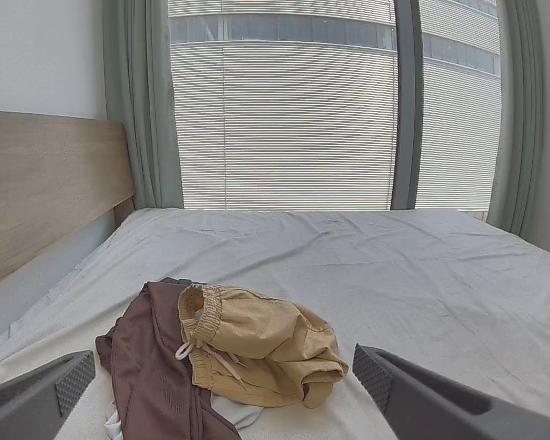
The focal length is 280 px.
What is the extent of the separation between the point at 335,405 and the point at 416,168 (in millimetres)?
1555

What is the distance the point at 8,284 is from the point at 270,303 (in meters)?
0.63

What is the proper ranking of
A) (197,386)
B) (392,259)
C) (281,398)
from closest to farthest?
(197,386)
(281,398)
(392,259)

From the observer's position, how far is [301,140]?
62.52 inches

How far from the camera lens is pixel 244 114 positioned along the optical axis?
1492mm

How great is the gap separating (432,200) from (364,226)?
75.0 centimetres

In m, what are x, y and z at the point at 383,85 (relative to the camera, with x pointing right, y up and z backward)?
(0.691, 0.809, -1.595)

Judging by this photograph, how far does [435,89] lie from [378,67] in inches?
14.90

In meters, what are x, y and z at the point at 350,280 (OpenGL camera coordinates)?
(0.222, -0.173, -0.806)

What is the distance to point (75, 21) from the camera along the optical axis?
2.616 feet

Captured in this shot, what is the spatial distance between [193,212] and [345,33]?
137.1 centimetres

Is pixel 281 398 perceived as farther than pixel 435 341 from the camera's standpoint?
No

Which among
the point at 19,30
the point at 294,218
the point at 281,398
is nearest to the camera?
the point at 281,398

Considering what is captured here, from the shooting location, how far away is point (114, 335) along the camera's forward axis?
0.43 metres

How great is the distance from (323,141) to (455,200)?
1.00 meters

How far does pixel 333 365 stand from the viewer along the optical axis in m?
0.40

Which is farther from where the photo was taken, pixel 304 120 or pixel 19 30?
pixel 304 120

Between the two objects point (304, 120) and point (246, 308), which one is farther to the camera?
point (304, 120)

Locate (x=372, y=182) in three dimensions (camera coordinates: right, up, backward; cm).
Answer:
(61.6, 23.3, -174.4)

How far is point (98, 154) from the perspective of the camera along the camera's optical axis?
0.97 metres

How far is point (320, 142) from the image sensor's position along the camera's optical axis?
161.2 centimetres

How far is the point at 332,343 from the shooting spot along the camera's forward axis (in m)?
0.46

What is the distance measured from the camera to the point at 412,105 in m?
1.53
